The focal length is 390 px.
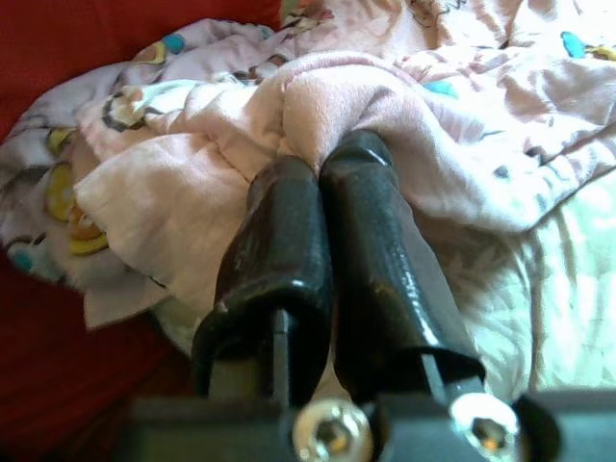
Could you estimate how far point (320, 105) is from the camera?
85mm

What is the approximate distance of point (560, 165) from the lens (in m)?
0.460

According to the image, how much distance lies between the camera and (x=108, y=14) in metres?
0.492

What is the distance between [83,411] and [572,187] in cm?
92.2

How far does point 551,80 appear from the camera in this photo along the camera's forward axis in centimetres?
48.8

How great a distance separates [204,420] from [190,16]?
2.281 feet

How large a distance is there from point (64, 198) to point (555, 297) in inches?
20.95

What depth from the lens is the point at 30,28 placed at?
0.429m

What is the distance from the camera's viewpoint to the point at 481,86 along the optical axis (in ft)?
1.592

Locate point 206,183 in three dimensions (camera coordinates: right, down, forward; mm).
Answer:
(-27, -13, 108)

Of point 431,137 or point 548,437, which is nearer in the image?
point 548,437

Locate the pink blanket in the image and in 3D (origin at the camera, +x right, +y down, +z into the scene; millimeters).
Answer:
(317,97), at (3, -29, 86)

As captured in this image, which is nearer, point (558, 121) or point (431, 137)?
point (431, 137)

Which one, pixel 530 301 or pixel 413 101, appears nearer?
pixel 413 101

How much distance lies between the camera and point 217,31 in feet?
2.165

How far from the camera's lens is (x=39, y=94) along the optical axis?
0.494m

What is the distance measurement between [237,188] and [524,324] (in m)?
0.370

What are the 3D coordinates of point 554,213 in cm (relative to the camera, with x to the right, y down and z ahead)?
(28.7, -1.8, 43.4)
